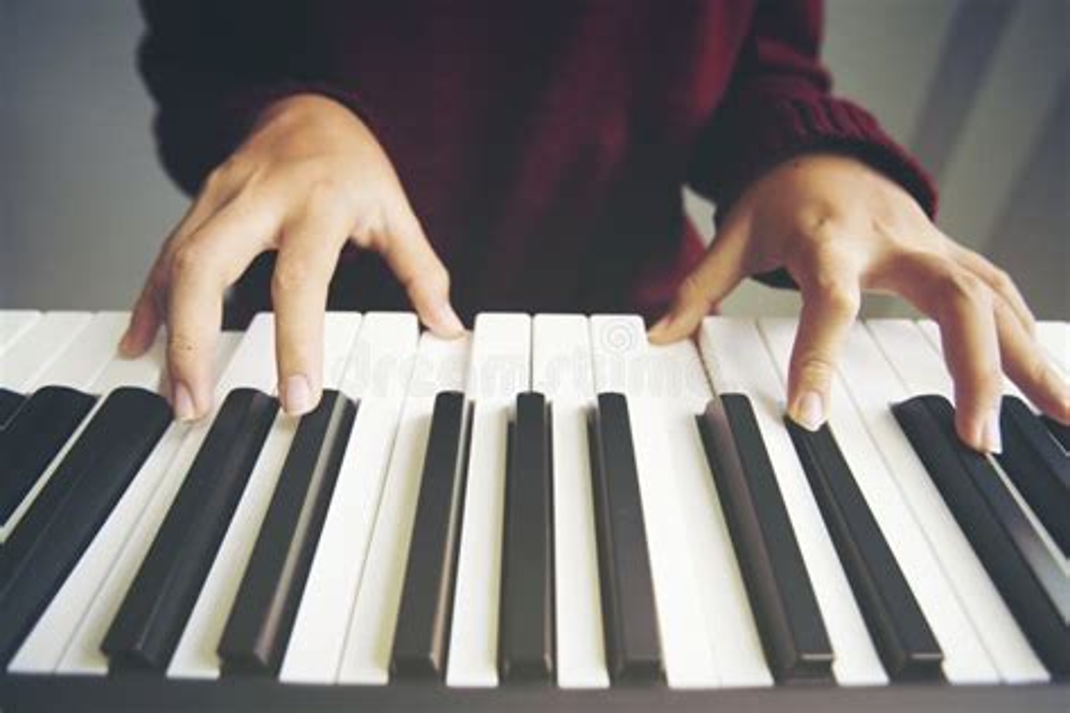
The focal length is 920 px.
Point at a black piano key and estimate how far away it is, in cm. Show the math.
Location: (766, 544)
Edge pixels: (721, 395), (809, 680)
Apparent span = √((809 − 721)² + (680 − 395)²) = 298 px
Real span ≈ 8.8 cm
Distance from the camera = focal length × real span ÷ apparent span = 920 × 8.8 ÷ 298 = 27.2 cm
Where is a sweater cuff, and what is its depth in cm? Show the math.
Location: (804, 136)
Edge pixels: (718, 150), (924, 170)
Apparent span = √((924 − 718)² + (170 − 150)²) = 207 px
Real span ≈ 9.0 cm
Distance from the camera = focal length × real span ÷ apparent span = 920 × 9.0 ÷ 207 = 40.0 cm
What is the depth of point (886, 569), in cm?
26.8
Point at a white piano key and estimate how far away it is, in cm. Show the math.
Location: (484, 495)
Edge pixels: (470, 684), (502, 314)
Apparent span = √((502 − 470)² + (684 − 314)²) = 371 px
Real span ≈ 11.8 cm
Distance from the camera = focal length × real span ÷ apparent span = 920 × 11.8 ÷ 371 = 29.3 cm
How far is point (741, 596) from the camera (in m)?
0.266
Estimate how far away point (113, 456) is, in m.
0.301
